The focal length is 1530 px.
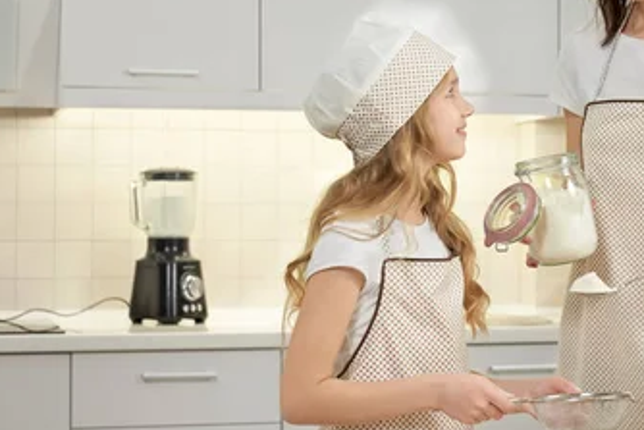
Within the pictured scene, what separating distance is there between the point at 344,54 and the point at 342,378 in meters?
0.43

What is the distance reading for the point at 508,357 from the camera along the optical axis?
3.64 m

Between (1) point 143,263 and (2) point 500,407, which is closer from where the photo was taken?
(2) point 500,407

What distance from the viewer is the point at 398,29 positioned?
2067 mm

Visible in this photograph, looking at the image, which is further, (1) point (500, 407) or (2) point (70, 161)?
(2) point (70, 161)

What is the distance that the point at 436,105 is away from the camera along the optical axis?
2088 mm

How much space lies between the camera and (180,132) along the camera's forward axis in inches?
159

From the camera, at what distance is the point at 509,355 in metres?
3.64

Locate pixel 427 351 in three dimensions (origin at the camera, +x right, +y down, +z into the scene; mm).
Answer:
(141, 184, 2059)

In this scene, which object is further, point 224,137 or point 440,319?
point 224,137

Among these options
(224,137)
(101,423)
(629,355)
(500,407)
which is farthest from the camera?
(224,137)

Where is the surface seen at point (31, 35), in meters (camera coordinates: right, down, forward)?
(-0.70, -0.43, 3.69)

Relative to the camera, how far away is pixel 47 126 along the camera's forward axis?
3974 millimetres

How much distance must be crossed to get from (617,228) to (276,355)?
1.35 m

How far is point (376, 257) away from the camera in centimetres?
203

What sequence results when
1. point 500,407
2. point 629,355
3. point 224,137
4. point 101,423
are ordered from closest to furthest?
point 500,407 < point 629,355 < point 101,423 < point 224,137

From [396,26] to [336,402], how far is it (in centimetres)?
52

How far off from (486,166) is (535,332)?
27.5 inches

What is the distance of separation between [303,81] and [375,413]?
1937mm

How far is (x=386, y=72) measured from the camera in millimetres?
2035

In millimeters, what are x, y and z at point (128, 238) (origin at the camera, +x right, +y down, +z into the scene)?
(-509, 61, 4019)

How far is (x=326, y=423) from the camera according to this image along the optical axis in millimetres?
1956

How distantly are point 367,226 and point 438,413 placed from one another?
266 mm
